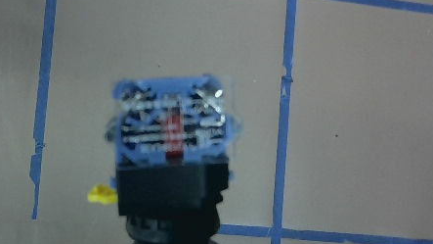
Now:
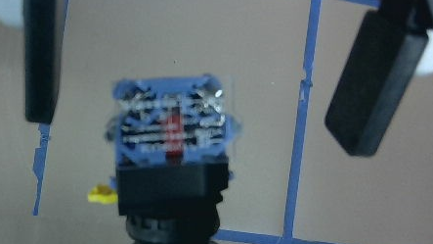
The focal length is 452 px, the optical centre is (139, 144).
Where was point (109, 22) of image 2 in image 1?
[95, 32]
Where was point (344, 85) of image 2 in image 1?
moved
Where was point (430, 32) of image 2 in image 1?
moved
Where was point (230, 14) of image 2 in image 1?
[209, 17]
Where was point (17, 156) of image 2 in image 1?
[14, 164]
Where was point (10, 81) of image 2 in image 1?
[4, 94]
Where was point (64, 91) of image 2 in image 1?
[56, 100]
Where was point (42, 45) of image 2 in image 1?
moved
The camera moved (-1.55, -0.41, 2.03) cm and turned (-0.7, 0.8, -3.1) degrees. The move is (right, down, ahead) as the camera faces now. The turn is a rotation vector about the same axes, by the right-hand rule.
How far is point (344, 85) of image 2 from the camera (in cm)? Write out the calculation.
Same point in image 1: it moved, so can't triangulate
Depth by eye ≈ 14.5 cm
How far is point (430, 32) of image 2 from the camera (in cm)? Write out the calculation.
Same point in image 1: it moved, so can't triangulate
Depth by eye ≈ 11.7 cm
